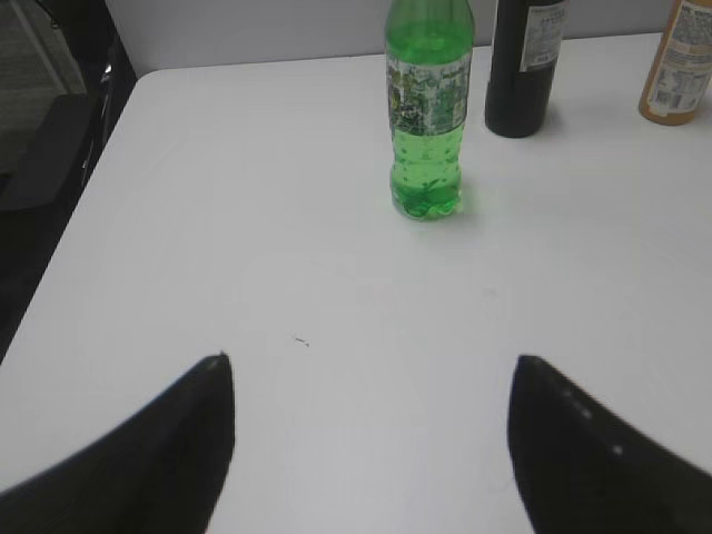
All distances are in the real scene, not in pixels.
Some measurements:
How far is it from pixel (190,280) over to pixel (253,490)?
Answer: approx. 18.3 centimeters
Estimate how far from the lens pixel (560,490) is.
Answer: approx. 9.4 centimeters
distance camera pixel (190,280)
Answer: approx. 45.2 centimeters
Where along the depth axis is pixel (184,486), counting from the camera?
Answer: approx. 9.2 centimeters
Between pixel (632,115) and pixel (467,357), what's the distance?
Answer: approx. 34.7 centimeters
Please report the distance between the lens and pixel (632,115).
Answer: approx. 56.9 centimeters
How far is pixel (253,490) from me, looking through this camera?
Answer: approx. 33.8 centimeters
